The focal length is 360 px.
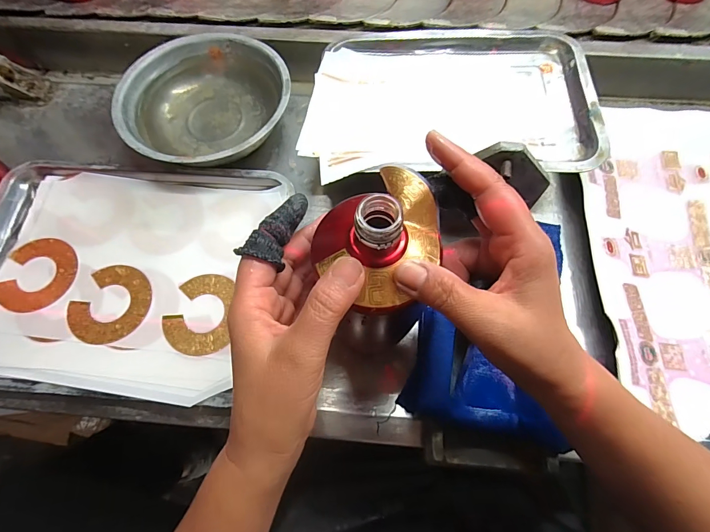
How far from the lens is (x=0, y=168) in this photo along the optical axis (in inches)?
16.83

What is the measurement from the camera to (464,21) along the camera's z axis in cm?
49.1

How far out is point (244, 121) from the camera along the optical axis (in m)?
0.463

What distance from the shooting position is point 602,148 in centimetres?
36.7

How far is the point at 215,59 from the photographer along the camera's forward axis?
47.9 centimetres

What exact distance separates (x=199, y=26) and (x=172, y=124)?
0.156 metres

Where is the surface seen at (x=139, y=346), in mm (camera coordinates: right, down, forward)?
(-214, 80, 358)

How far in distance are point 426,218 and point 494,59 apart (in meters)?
0.349

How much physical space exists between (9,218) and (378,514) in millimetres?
542

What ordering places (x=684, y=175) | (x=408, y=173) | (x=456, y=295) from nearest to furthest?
1. (x=456, y=295)
2. (x=408, y=173)
3. (x=684, y=175)

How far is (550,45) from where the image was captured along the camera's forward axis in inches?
17.37

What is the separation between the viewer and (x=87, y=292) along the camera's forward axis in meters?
0.385

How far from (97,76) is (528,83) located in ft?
2.064

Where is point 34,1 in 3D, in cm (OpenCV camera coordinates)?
(-46.7, -38.5, 52.4)

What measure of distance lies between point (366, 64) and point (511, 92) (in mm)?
178

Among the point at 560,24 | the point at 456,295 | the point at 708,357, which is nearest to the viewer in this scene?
the point at 456,295

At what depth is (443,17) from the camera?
49.8cm

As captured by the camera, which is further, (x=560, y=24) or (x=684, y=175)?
(x=560, y=24)

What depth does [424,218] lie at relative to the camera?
21.4 cm

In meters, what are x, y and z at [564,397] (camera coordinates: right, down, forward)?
(0.116, 0.073, 0.200)

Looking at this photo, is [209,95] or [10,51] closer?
[209,95]

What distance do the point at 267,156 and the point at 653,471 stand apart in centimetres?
45.7

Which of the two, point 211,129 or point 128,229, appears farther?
point 211,129
